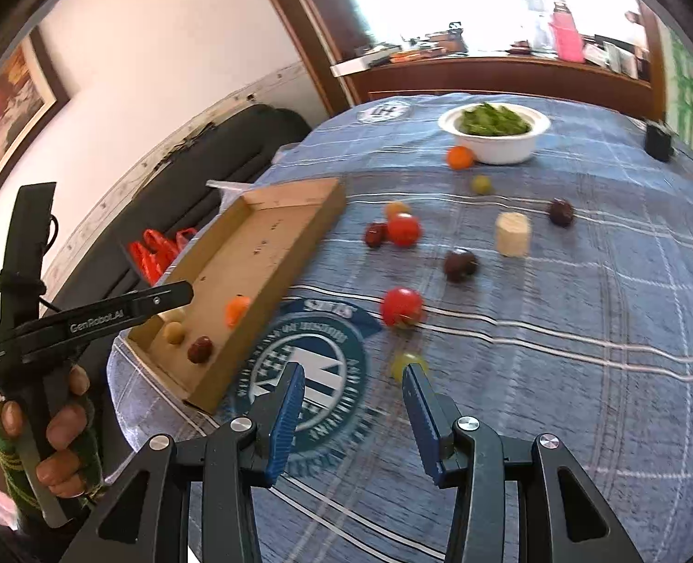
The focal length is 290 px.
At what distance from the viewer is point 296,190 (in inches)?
15.30

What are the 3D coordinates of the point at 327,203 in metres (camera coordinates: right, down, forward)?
(-0.022, -0.089, 0.320)

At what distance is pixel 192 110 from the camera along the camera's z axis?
112.6cm

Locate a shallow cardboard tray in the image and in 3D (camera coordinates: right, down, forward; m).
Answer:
(324, 209), at (-0.025, -0.082, 0.315)

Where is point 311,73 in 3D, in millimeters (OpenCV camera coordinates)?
(-185, -1094, 1195)

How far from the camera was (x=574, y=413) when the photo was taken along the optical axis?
0.381ft

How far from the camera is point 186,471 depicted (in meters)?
0.059

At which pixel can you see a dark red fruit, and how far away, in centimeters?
(200, 349), 25.5 centimeters

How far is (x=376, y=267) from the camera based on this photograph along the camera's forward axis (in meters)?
0.265

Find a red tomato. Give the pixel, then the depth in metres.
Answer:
[401, 306], 0.194 metres

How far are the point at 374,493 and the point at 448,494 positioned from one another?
44 mm

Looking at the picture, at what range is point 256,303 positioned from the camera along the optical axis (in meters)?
0.246

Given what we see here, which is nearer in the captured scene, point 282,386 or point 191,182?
point 282,386

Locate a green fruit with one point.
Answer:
(405, 360)

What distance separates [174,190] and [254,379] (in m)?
1.182

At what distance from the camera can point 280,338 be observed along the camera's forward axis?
247 mm

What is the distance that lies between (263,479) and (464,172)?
1.175 feet

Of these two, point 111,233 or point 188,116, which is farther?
point 188,116

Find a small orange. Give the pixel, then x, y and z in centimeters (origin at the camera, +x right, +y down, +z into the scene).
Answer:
(460, 157), at (13.7, -15.2, 30.4)

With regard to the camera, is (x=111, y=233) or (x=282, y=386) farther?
(x=111, y=233)

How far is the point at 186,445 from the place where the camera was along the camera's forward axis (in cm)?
6.6

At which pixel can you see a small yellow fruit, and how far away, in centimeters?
(175, 332), 28.9 centimeters

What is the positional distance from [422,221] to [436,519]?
0.260 metres
